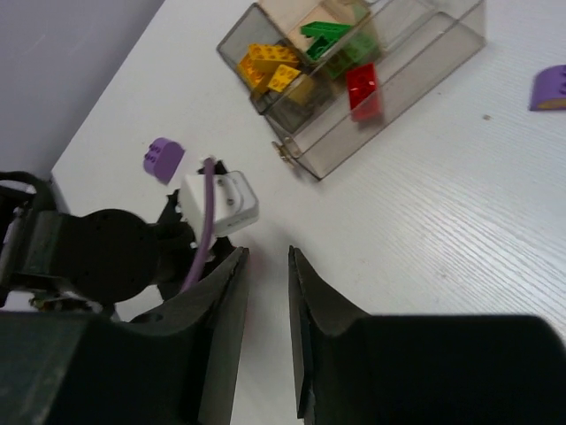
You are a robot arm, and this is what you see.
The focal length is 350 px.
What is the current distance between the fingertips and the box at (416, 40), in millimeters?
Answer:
roughly 361 mm
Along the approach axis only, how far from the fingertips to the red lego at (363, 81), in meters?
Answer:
0.284 m from the fingertips.
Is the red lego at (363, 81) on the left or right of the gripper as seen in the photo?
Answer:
Right, I think.
